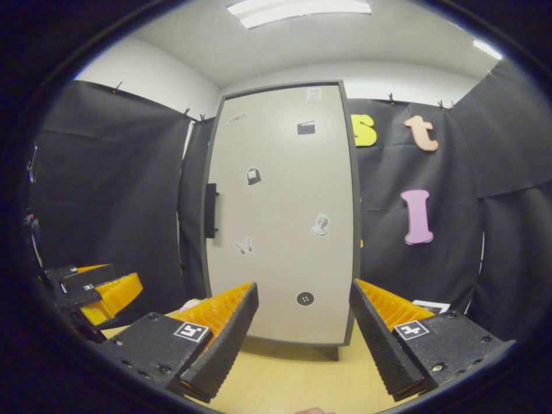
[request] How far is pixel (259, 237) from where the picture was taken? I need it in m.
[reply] Pixel (259, 237) sits about 0.437 m away.
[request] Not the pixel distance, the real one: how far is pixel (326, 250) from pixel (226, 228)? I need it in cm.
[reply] ~25.4 cm
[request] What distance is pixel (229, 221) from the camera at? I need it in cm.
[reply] Roughly 46.7 cm.
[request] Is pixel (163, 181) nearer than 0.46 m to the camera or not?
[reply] no
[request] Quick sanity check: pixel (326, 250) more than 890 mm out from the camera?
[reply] no
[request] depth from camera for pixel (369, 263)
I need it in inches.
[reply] Pixel (369, 263) sits about 34.7 in away.
